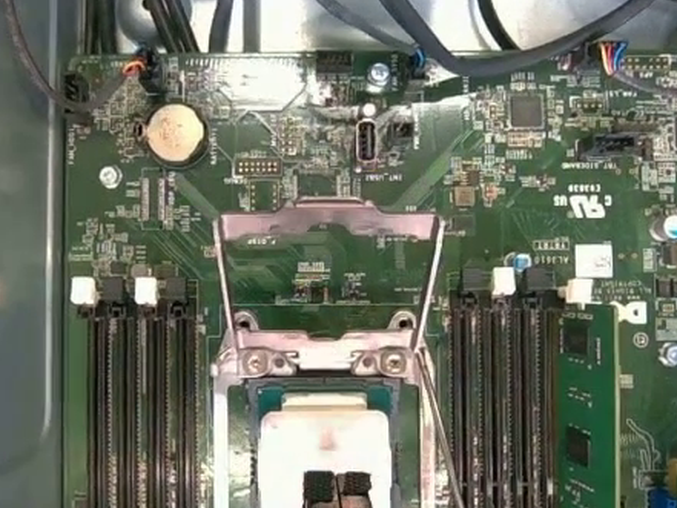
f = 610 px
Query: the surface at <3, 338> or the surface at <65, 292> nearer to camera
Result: the surface at <3, 338>
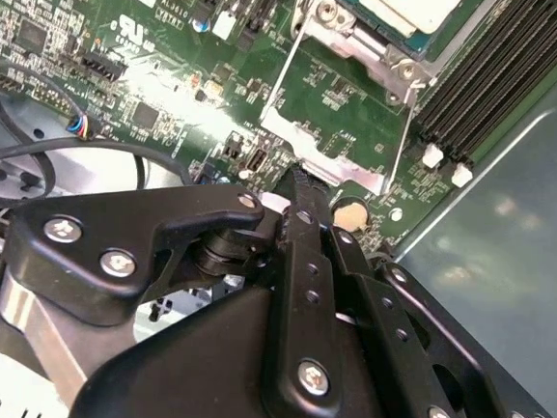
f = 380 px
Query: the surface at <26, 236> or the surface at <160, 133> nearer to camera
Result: the surface at <26, 236>
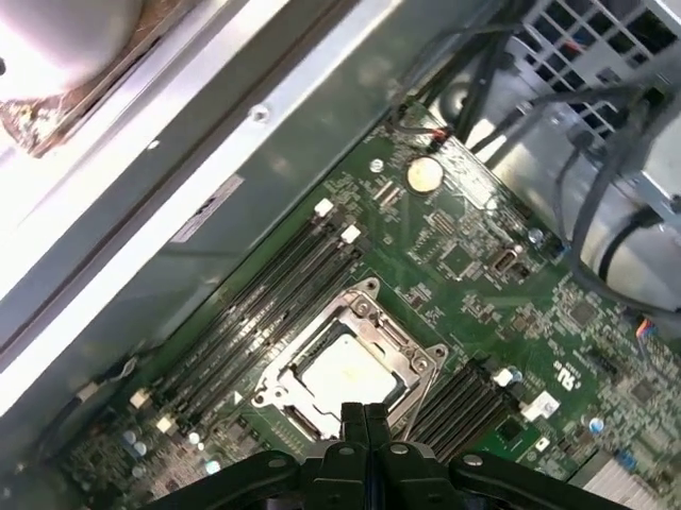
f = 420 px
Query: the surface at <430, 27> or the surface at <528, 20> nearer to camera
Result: the surface at <430, 27>
